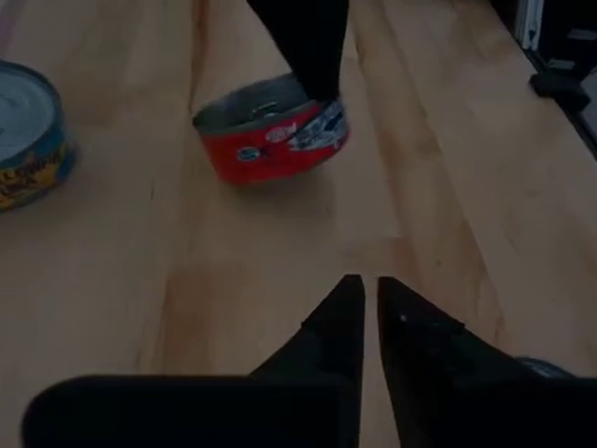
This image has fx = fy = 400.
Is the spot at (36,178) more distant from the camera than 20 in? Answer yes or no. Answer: no
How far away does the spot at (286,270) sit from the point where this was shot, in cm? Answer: 22.0 cm
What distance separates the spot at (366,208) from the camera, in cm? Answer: 25.3 cm
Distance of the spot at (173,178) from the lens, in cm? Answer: 24.7 cm
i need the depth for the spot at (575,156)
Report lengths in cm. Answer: 31.7 cm
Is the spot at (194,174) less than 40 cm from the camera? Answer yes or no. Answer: yes
